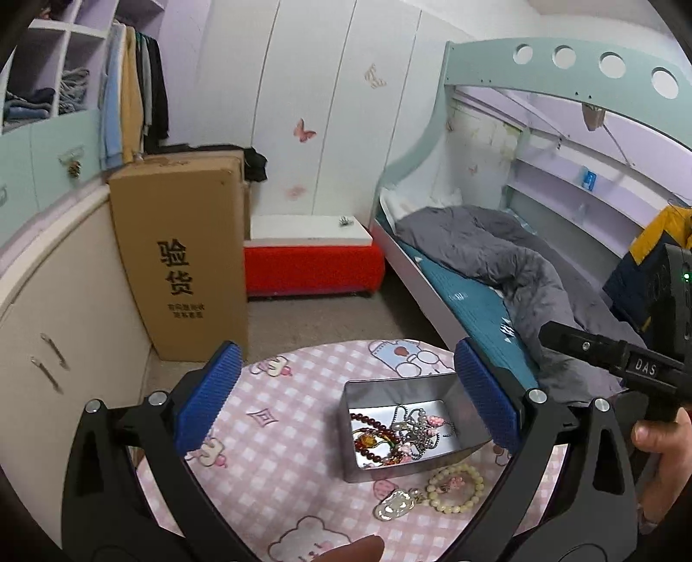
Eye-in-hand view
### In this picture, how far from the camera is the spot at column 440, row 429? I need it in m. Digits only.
0.263

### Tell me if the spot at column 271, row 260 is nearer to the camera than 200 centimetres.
Yes.

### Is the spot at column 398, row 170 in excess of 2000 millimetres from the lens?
No.

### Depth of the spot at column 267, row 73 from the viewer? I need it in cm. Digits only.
104.0

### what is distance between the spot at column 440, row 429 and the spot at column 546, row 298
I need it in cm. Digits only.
79.6

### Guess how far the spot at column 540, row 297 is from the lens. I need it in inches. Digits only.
31.4

